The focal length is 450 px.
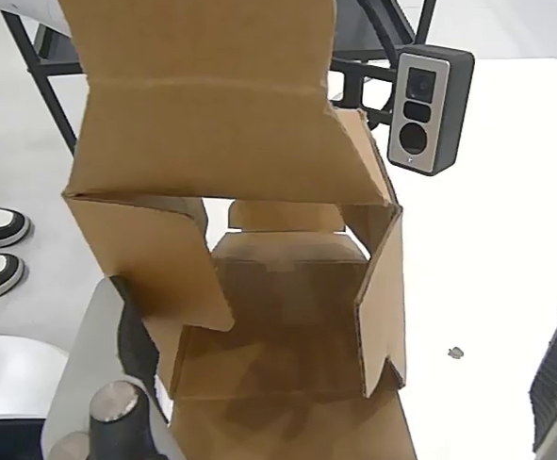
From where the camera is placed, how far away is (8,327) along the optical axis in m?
0.965

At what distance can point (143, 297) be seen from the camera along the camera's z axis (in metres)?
0.135

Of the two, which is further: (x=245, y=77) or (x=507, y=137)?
(x=507, y=137)

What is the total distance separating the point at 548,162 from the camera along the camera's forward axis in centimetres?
51.0

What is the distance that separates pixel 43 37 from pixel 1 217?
38.5cm

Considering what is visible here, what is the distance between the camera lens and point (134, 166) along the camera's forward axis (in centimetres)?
10.3

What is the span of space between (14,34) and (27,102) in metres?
0.552

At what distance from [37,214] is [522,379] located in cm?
107.2

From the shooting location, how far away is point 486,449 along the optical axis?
336 millimetres

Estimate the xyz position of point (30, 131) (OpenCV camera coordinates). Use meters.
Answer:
(-0.635, -0.248, 1.288)

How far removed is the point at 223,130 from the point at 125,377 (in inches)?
1.96

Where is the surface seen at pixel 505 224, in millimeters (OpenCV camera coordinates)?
(237, -1, 458)

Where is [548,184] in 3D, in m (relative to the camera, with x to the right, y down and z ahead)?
(0.310, -0.050, 0.489)

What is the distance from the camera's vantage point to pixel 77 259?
1048mm

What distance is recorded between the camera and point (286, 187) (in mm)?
107

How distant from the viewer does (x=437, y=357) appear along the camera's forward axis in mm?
381

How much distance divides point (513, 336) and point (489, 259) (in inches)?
3.21

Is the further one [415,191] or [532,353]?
[415,191]

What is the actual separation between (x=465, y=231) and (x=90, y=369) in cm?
42.3

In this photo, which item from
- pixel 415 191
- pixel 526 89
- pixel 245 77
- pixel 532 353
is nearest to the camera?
pixel 245 77

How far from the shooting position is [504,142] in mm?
529

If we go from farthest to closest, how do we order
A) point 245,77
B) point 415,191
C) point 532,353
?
point 415,191 → point 532,353 → point 245,77
